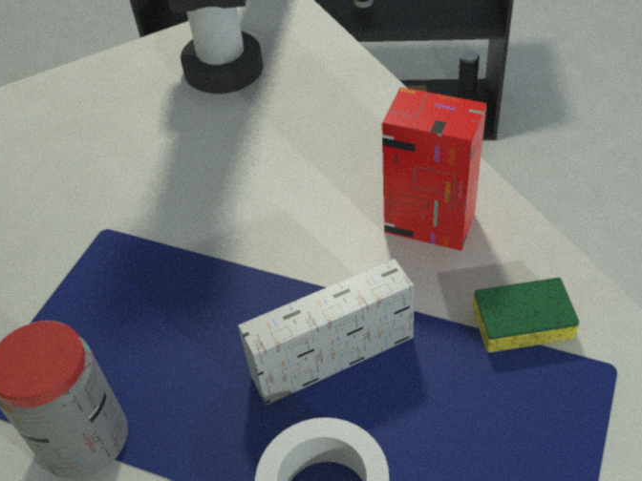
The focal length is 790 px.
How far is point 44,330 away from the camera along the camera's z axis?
0.676 m

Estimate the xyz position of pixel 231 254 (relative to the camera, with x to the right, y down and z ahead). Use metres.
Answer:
(-0.102, 0.016, 0.909)

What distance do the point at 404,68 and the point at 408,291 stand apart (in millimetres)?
1693

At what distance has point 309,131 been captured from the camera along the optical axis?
40.95 inches

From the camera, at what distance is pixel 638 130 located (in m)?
2.090

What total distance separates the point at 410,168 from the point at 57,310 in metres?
0.409

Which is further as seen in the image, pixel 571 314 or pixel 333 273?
pixel 333 273

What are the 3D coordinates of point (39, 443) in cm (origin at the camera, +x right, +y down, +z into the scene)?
(-23.8, 17.2, 68.3)

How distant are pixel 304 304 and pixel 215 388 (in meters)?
0.134

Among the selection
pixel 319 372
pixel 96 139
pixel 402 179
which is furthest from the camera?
pixel 96 139

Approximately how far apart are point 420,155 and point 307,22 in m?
0.489

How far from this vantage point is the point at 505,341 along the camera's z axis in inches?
30.71

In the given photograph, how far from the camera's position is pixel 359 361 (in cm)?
79.6

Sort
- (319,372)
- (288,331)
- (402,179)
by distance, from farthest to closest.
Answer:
(402,179) > (319,372) > (288,331)

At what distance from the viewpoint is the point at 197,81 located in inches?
43.14

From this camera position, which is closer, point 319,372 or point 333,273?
point 319,372

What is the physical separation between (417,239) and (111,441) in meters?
0.390

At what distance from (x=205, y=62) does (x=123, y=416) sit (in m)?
0.534

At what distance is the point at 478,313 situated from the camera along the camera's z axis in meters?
0.806

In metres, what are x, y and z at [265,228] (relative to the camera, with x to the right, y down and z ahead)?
(-0.065, -0.014, 0.931)

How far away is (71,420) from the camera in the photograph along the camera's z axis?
66.8 centimetres

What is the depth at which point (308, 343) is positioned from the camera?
73.3 cm

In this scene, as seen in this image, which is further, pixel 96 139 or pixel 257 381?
pixel 96 139
